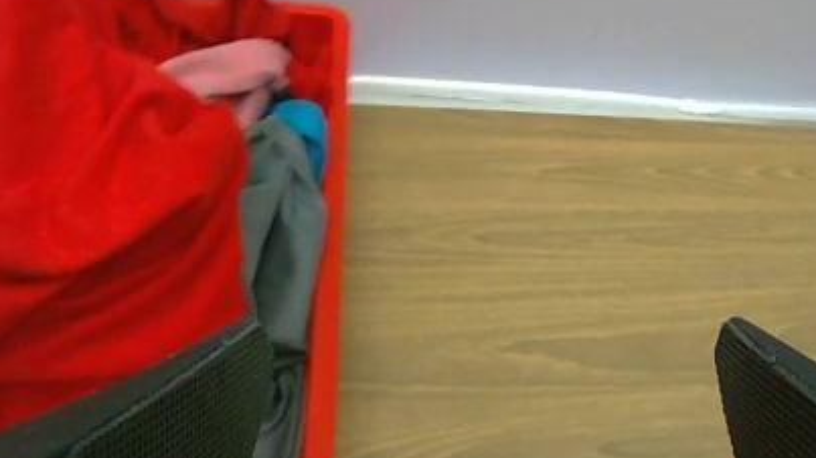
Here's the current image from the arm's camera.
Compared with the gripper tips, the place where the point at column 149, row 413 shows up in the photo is lower.
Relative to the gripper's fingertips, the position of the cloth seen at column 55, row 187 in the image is higher.
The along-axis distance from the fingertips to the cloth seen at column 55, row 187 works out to 5 inches.
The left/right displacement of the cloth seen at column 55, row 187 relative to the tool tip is 7 inches left.
